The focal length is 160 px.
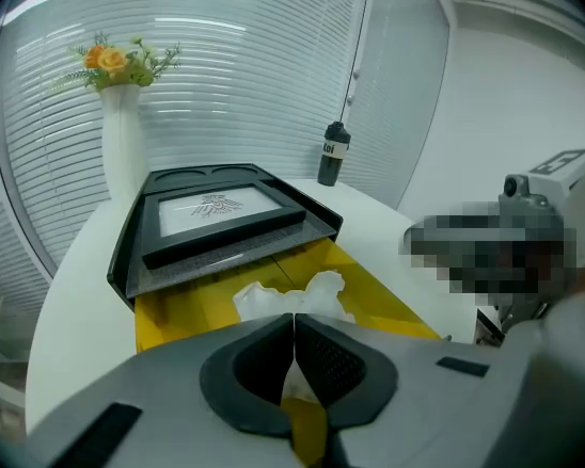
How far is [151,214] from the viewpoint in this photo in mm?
121

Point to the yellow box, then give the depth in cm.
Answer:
(169, 321), 11.1 cm

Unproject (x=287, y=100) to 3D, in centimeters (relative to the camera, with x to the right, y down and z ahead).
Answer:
(-1.4, -40.4, 40.6)

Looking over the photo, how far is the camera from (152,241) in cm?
9.6

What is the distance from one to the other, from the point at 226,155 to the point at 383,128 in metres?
0.774

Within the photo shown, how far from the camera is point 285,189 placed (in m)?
0.234

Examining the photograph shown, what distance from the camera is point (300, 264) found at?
0.660 ft

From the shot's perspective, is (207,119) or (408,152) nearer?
(207,119)

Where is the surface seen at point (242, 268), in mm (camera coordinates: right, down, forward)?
(-58, 40, 180)

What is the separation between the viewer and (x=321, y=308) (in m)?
0.113

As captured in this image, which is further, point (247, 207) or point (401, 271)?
point (401, 271)

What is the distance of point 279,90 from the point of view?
374 millimetres

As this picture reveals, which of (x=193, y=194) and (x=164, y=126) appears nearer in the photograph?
(x=193, y=194)

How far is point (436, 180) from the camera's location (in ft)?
3.514

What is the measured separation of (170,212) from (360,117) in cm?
75.8

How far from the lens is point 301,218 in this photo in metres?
0.174

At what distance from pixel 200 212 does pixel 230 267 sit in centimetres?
6.8

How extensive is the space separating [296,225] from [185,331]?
146 millimetres

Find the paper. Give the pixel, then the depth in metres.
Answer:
(297, 293), 0.126 metres
